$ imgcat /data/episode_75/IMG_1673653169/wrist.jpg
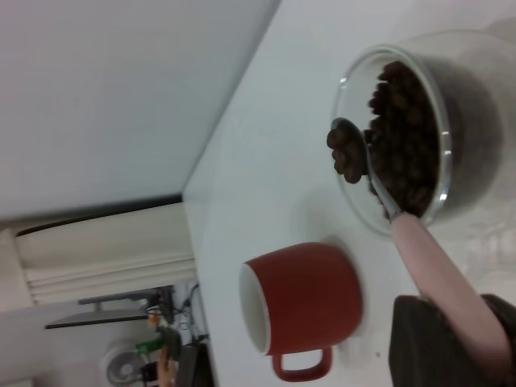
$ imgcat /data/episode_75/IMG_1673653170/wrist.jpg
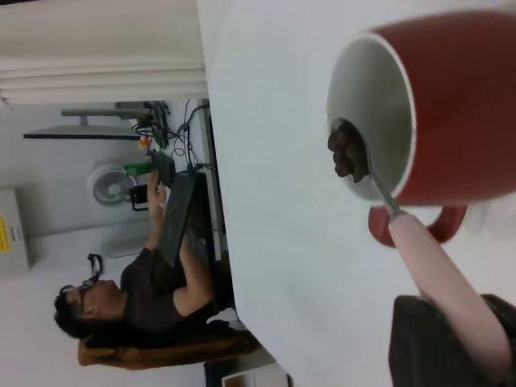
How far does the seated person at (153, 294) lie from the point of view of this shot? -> Maybe 1912 mm.
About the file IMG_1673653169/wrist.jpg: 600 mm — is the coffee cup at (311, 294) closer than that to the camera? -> yes
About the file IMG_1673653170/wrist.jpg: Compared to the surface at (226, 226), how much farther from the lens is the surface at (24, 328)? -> 1822 mm behind.
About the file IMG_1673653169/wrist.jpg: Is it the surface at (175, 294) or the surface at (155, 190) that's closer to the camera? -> The surface at (155, 190) is in front.
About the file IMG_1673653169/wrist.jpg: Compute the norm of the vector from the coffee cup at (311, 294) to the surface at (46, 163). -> The distance is about 540 mm.
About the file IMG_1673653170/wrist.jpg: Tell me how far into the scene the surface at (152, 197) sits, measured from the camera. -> The surface at (152, 197) sits about 2039 mm away.
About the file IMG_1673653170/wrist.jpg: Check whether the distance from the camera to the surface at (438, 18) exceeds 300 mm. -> no
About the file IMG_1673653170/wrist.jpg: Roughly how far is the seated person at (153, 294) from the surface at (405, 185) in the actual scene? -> About 1809 mm apart.
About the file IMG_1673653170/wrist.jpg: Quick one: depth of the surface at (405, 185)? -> Close to 203 mm.
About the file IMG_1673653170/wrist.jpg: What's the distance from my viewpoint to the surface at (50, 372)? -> I'd estimate 2728 mm.
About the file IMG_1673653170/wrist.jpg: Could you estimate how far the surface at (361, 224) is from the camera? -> Depth: 410 mm.
